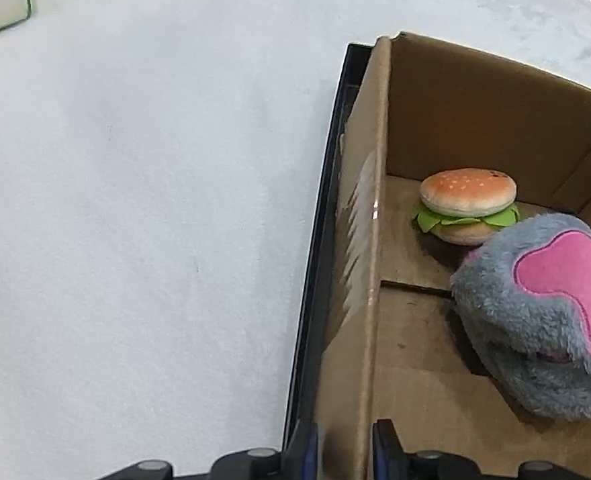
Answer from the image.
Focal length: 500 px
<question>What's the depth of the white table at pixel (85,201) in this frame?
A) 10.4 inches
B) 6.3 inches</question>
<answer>A</answer>
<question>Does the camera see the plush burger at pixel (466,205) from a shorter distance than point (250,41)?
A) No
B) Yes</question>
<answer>B</answer>
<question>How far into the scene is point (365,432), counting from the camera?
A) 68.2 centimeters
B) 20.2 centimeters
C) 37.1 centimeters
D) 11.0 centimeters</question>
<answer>D</answer>
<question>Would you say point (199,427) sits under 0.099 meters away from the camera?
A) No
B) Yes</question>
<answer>A</answer>
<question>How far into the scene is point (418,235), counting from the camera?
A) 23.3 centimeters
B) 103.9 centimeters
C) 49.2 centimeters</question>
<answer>A</answer>
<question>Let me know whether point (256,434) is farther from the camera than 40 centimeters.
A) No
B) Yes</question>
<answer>A</answer>
